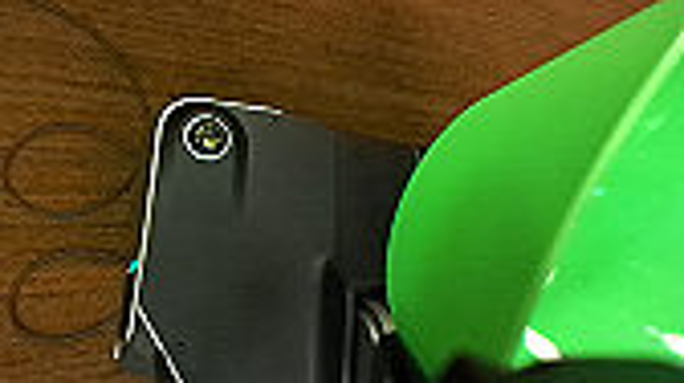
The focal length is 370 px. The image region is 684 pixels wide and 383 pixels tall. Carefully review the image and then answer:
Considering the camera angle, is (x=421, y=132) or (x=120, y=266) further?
(x=421, y=132)

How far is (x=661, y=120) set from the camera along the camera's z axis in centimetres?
14.8

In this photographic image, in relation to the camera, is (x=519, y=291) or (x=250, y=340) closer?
(x=519, y=291)

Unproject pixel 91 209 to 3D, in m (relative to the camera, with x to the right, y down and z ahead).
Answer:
(-0.418, 0.031, 0.617)

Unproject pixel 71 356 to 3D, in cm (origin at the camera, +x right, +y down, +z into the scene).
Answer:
(-43.4, 26.5, 59.1)

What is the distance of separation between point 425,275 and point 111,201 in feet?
2.200

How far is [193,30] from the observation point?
28.38 inches

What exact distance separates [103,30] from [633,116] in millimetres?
807

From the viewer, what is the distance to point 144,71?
67.9 centimetres

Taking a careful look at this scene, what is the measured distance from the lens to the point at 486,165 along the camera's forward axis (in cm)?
11.0

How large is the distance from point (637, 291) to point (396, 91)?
0.763 meters

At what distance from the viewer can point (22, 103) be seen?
595mm

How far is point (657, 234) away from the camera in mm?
160

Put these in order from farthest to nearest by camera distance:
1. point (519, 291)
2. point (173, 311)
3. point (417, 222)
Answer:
point (173, 311) > point (417, 222) > point (519, 291)

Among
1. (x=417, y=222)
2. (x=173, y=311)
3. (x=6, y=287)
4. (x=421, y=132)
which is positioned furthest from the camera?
(x=421, y=132)

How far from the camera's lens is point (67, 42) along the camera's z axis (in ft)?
2.077

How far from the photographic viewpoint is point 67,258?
0.595 m

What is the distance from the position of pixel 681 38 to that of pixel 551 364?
3.49 inches

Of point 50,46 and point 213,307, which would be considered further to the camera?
point 50,46

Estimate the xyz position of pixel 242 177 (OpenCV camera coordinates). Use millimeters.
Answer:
(-123, -18, 457)

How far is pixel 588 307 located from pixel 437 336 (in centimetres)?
10.7

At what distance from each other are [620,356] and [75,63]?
0.803 metres

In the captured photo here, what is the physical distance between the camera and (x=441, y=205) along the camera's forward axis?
4.70 inches
